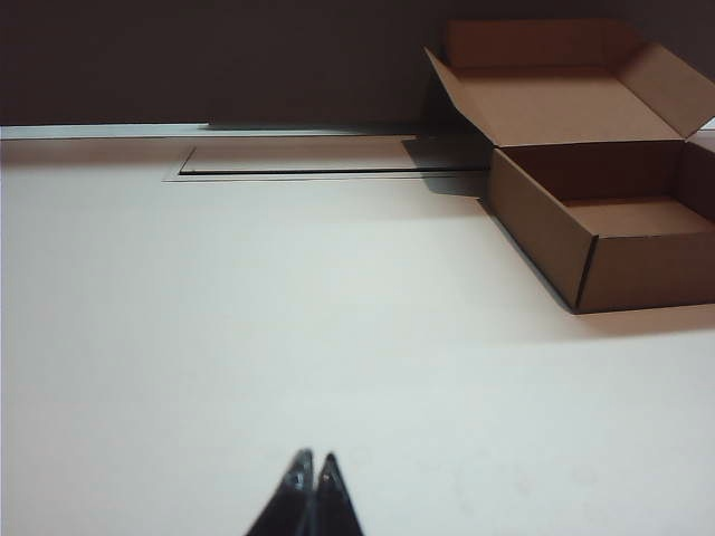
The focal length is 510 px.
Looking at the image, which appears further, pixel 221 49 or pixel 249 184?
pixel 221 49

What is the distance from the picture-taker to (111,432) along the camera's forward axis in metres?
0.281

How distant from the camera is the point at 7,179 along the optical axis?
589mm

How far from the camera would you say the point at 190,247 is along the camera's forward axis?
1.484ft

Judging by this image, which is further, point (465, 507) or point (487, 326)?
point (487, 326)

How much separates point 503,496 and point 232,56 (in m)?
0.599

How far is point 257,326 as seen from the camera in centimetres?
35.9

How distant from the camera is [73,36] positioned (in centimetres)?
62.5

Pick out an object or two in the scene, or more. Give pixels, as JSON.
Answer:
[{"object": "paper box", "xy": [592, 223]}]

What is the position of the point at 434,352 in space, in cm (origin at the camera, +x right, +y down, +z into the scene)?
(4.4, 5.5, 33.5)

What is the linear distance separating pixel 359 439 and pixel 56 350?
0.706ft

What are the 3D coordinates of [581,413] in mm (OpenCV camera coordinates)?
(122, 82, 291)

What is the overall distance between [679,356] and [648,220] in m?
0.206

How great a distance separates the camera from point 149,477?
0.258m

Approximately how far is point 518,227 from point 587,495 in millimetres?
251

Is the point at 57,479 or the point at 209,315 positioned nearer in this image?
the point at 57,479

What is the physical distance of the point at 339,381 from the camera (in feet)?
1.028

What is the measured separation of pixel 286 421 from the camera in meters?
0.287
